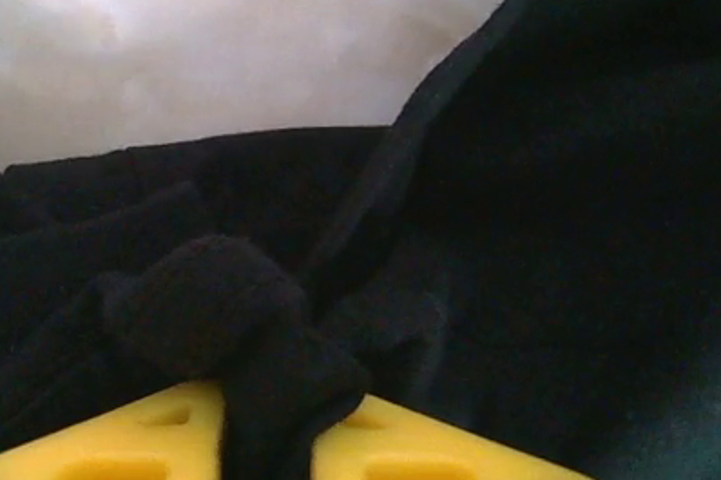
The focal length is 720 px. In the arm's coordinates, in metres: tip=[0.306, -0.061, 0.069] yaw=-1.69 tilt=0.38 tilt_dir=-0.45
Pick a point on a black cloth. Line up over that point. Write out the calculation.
Black cloth: at (586, 259)
Spot straight below the gripper: (267, 416)
Error right in the image ≈ 0.070 m
Error up in the image ≈ 0.008 m
Image right, in the arm's axes = (cos(yaw), sin(yaw)) = (cos(-1.69), sin(-1.69)) = (-0.119, -0.993)
Image up, in the arm's axes = (-sin(yaw), cos(yaw)) = (0.993, -0.119)
Move = error right * image right + error up * image up = 0.070 * (-0.119, -0.993) + 0.008 * (0.993, -0.119) = (0.000, -0.070) m
Target = tip + move = (0.306, -0.061) + (0.000, -0.070) = (0.306, -0.131) m
Distance to move = sqrt(0.000^2 + (-0.070)^2) = 0.070 m
Lined up to begin with (within 0.02 m)? 0.070 >= 0.02, so no
